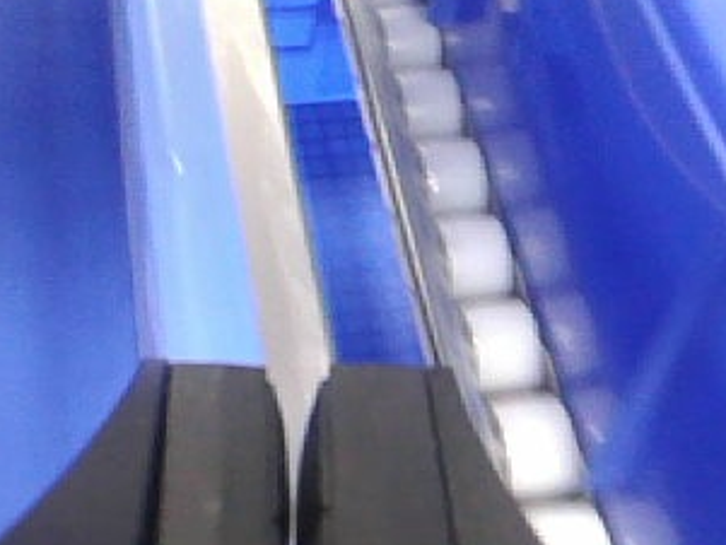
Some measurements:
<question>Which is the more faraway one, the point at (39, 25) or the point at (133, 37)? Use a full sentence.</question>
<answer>Comparing how far the point at (39, 25) and the point at (133, 37) are from the camera, the farther is the point at (39, 25).</answer>
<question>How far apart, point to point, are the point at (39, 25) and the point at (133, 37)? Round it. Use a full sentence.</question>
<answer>Measured point to point, the point at (39, 25) and the point at (133, 37) are 9 inches apart.</answer>
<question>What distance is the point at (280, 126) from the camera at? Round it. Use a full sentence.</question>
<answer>The camera's distance to the point at (280, 126) comes out to 15 inches.</answer>
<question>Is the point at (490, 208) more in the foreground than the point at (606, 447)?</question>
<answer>Nope.</answer>
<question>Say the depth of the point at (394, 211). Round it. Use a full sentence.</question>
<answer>The camera is separated from the point at (394, 211) by 18 inches.</answer>
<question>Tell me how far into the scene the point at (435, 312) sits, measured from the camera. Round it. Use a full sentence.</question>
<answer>Along the camera's viewing axis, the point at (435, 312) is 17 inches out.</answer>
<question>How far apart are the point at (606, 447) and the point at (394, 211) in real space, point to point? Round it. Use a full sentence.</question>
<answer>The actual distance between the point at (606, 447) and the point at (394, 211) is close to 5 inches.</answer>
